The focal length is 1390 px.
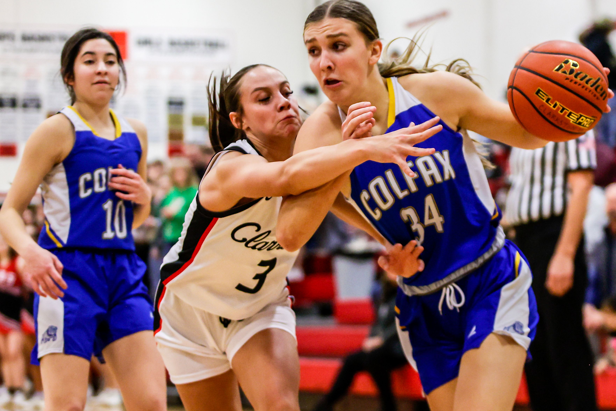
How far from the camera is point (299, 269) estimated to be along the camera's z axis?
1792cm

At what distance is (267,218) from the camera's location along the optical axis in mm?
5496

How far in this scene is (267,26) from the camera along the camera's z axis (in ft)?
77.4

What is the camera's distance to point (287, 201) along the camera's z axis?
195 inches

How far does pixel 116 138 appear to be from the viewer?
262 inches

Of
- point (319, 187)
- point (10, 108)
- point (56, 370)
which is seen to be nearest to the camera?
point (319, 187)

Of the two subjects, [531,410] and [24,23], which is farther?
[24,23]

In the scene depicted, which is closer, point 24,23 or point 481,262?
point 481,262

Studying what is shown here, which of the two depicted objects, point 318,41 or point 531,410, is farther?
point 531,410

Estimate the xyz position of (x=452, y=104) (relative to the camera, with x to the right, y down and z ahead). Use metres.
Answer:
(0.53, -0.37, 5.15)

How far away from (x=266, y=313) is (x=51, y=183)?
1.29m

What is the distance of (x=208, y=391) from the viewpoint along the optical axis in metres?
5.74

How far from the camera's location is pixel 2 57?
21.2 m

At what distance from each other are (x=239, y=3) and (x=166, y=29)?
1502mm

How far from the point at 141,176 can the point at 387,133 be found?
262cm

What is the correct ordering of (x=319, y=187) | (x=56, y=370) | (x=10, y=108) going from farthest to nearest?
(x=10, y=108), (x=56, y=370), (x=319, y=187)

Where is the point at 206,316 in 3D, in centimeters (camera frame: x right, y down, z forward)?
(-42, 46, 573)

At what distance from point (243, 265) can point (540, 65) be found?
4.66 feet

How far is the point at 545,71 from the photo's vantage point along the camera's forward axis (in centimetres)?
512

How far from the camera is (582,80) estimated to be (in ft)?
16.4

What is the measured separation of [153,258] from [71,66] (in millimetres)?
8256

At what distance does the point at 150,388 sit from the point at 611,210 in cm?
616

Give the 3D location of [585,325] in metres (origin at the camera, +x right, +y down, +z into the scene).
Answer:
(2.15, 0.93, 10.80)
